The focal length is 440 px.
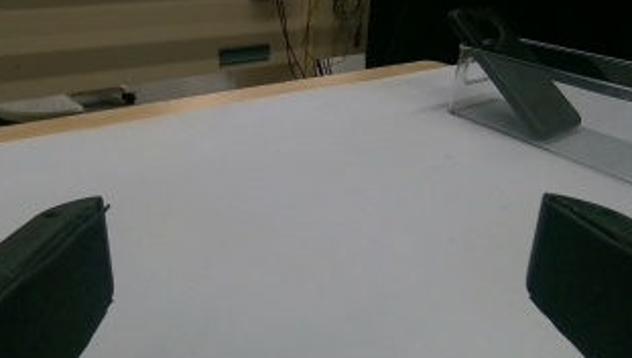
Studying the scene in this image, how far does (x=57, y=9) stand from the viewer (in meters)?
1.203

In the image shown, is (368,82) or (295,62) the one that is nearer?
(368,82)

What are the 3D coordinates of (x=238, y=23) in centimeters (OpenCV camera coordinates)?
(-27.8, -55.4, 155.8)

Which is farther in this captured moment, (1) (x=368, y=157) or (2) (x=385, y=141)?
(2) (x=385, y=141)

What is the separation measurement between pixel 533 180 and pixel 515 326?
7.08 inches

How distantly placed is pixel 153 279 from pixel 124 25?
132.4cm

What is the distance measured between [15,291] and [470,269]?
0.832ft

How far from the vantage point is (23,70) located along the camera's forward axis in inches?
48.09

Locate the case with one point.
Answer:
[519,78]

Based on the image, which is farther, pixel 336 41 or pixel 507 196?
pixel 336 41

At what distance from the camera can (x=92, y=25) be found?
127.9 centimetres

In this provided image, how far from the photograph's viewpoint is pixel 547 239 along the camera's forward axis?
0.292 ft

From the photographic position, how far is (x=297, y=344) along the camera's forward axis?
209mm

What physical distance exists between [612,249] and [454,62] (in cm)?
139.6

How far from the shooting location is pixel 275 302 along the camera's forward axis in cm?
23.2

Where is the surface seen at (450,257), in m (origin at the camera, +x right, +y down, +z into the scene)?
(0.081, 0.048, 0.279)

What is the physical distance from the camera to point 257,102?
1.627 ft

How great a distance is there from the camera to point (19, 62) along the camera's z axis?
1206 millimetres
